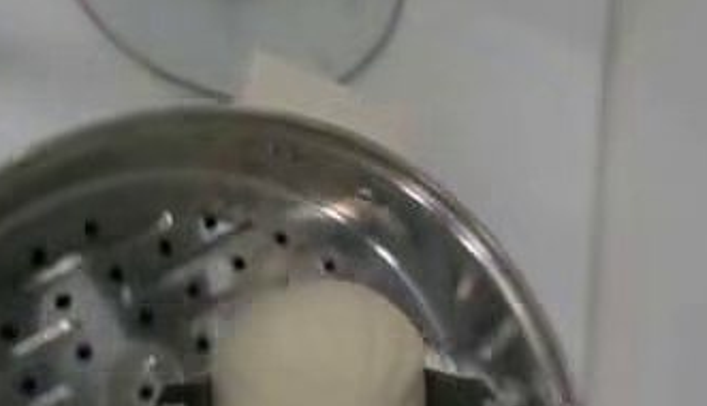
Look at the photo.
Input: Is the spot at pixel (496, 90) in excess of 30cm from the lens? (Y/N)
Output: Y
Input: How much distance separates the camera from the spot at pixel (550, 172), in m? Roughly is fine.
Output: about 0.63m
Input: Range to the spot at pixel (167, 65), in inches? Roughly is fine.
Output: about 19in
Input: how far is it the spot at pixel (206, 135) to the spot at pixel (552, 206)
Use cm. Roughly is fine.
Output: about 42cm
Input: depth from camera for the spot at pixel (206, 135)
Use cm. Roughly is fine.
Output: about 28cm
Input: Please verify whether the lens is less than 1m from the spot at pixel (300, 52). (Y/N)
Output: Y
